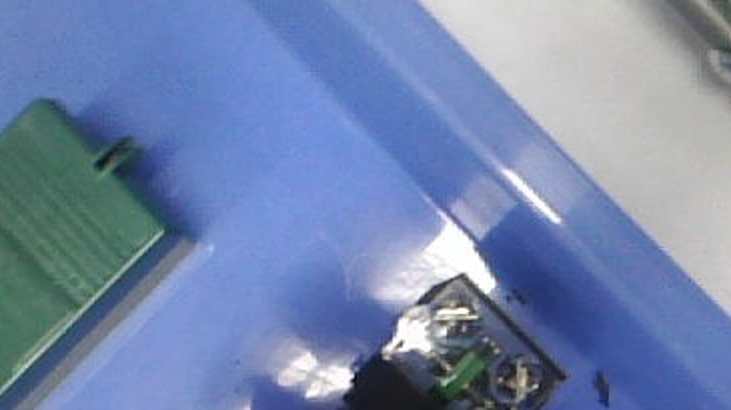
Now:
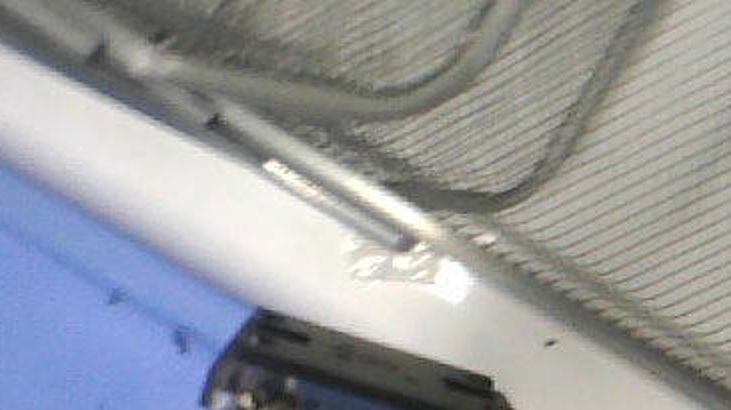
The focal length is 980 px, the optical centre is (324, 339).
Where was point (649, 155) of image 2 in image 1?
out of view
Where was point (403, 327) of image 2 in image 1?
out of view
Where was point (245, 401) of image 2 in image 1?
moved
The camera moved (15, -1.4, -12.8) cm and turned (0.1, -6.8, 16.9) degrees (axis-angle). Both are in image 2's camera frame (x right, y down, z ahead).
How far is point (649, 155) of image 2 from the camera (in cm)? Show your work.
Match in image 1: out of view, so can't triangulate
Estimated depth: about 31.9 cm
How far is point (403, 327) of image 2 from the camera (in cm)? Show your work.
Match in image 1: out of view, so can't triangulate
Estimated depth: about 34.8 cm
